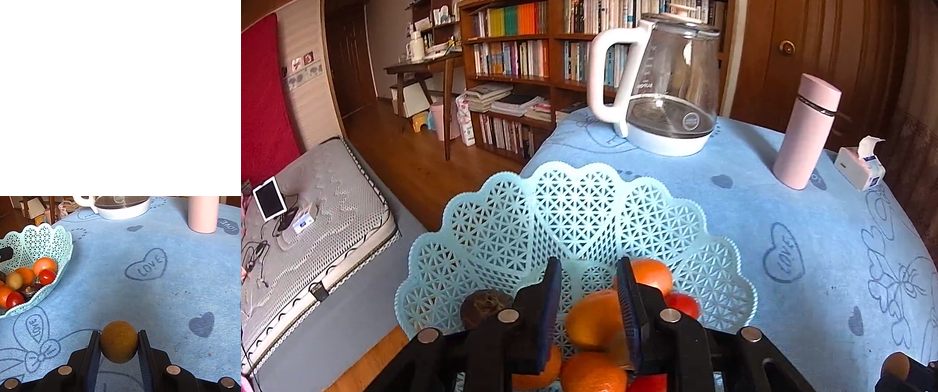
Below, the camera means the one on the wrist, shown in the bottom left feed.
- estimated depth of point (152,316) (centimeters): 21.1
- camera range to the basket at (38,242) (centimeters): 31.9
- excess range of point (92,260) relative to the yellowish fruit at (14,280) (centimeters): 6.9
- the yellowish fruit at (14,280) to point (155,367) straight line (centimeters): 23.5
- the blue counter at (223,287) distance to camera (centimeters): 22.3
